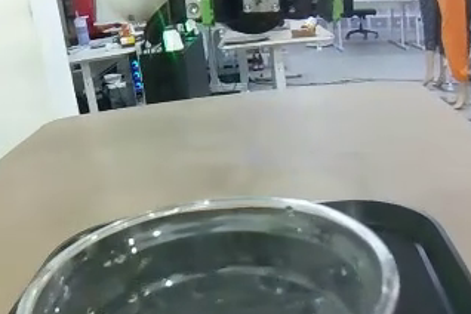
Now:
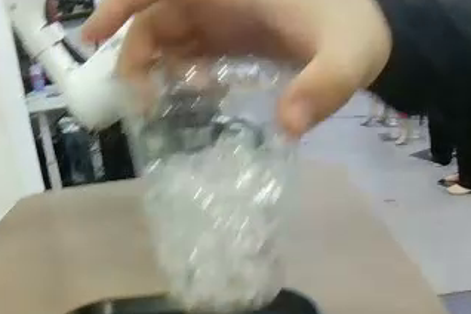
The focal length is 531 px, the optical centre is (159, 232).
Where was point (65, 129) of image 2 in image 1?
[112, 85]
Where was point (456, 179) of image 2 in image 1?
out of view
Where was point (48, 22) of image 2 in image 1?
out of view
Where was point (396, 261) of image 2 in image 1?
out of view
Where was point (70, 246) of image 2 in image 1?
[99, 165]
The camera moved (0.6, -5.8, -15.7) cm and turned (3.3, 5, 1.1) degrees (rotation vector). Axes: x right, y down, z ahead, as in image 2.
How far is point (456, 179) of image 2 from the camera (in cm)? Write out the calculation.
Match in image 1: out of view, so can't triangulate
Depth by eye ≈ 286.8 cm
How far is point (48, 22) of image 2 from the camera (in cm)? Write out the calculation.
Match in image 1: out of view, so can't triangulate
Depth by eye ≈ 68.8 cm
